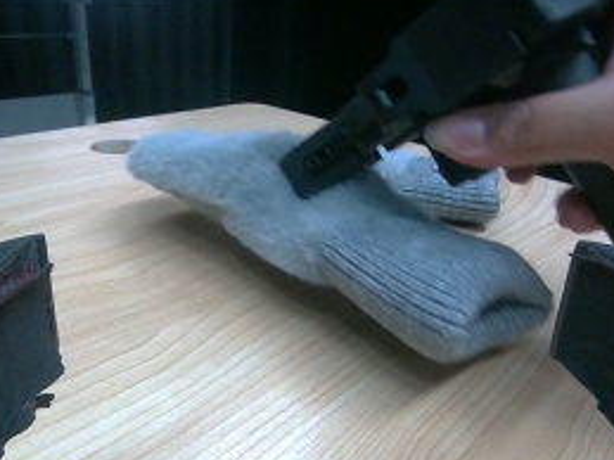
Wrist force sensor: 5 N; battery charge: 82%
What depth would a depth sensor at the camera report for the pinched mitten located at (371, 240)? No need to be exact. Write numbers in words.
Twenty-one centimetres.
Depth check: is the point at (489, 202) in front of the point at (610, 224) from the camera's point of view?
Nope.
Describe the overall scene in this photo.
A fuzzy grey knitted item with ribbed cuffs, like a pair of mittens or socks, is on a light wood-grain table. A hand at the right guides a black tool or gripper whose tip is against the fuzzy fabric. Dark jaws show at the left and right edges, and the background is mostly dark.
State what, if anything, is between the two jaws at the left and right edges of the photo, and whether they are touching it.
The jaws at the edges are open and don't appear to be gripping anything, though the grey knitted item lies in view between them.
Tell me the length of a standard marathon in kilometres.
About 42.2 kilometres
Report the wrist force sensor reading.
5 N
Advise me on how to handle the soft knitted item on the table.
Pinch a fold of the fabric gently and lift it slowly so the knit doesn't snag or stretch.
